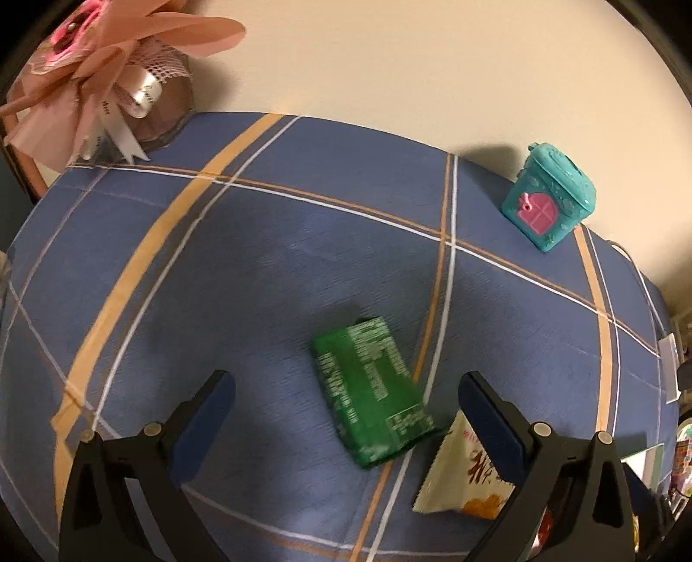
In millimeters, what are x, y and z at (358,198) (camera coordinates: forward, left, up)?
(211, -12, 82)

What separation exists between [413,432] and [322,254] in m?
0.126

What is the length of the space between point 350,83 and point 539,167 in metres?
0.221

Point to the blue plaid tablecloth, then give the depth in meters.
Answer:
[242,268], 0.171 meters

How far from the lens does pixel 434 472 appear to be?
12.0cm

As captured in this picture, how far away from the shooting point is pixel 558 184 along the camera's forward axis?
0.159m

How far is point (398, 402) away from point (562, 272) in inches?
9.14

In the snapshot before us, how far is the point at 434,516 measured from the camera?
0.365ft

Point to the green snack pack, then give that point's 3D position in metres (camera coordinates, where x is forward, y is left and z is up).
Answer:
[372, 389], at (0.123, -0.014, -0.045)

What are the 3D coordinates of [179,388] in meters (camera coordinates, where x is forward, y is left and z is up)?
(0.132, 0.100, -0.056)

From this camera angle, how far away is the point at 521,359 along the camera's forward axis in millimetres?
160

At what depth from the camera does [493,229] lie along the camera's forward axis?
0.707ft

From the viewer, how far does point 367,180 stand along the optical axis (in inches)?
8.78

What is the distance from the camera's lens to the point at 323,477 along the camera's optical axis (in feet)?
0.396

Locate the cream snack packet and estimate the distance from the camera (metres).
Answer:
(459, 480), 0.109 metres

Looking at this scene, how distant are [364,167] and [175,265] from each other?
18.7cm

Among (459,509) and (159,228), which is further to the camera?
(159,228)

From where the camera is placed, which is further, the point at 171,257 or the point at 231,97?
the point at 231,97

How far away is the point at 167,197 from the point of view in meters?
0.199

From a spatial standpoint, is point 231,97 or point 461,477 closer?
point 461,477
